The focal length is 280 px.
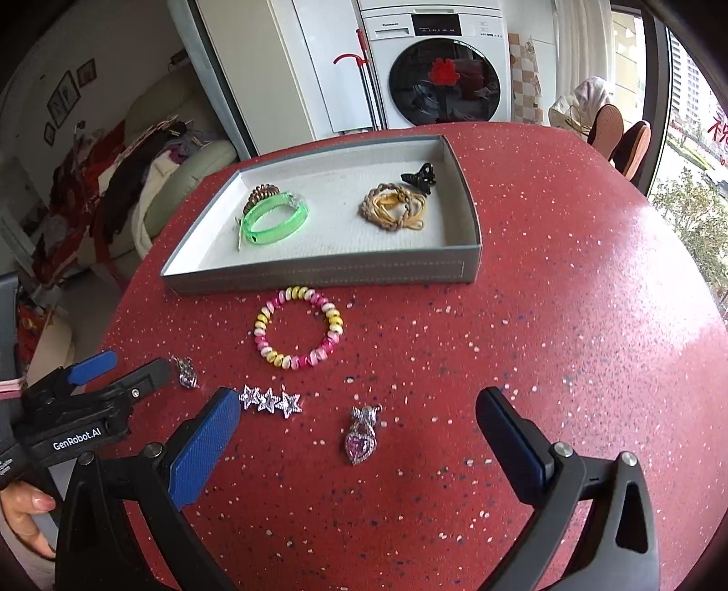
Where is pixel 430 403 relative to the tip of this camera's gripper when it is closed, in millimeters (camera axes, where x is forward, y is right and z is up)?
(22, 42, -17)

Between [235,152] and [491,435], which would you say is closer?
[491,435]

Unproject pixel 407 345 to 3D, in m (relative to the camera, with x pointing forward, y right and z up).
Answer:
(0.176, 0.032, -0.022)

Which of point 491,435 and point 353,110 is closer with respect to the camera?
point 491,435

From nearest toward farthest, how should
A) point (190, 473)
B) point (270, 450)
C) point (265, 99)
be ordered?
point (190, 473)
point (270, 450)
point (265, 99)

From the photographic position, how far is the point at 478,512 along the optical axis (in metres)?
0.108

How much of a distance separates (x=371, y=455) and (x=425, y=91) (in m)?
1.314

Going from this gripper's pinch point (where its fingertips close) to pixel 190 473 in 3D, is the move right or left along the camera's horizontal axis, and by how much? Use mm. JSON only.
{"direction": "left", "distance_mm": 51}

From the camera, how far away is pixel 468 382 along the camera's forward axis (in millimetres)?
152

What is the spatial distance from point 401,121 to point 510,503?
1357mm

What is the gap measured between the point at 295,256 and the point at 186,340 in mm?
129

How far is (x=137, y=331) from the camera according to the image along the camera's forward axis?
0.254 metres

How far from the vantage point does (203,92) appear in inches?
36.87

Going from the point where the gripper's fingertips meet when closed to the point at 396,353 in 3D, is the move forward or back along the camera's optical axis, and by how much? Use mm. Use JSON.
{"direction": "forward", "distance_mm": 45}

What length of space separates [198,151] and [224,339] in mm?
1088

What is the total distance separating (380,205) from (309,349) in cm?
15.3

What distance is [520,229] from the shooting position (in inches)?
8.40

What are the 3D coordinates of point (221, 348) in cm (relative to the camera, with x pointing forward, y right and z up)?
(20.7, -10.9, -3.1)

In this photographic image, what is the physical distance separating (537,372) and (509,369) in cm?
1.9

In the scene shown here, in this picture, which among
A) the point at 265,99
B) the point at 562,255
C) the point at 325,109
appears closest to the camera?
the point at 562,255

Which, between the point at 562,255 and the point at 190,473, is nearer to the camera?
the point at 190,473

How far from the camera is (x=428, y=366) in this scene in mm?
164

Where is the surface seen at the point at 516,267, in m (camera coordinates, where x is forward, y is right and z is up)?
(0.192, 0.125, 0.034)

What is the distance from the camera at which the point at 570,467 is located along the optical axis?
0.171 feet

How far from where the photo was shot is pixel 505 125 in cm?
35.9

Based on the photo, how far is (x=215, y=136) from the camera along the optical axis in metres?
1.013

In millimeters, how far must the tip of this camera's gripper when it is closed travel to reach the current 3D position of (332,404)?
42
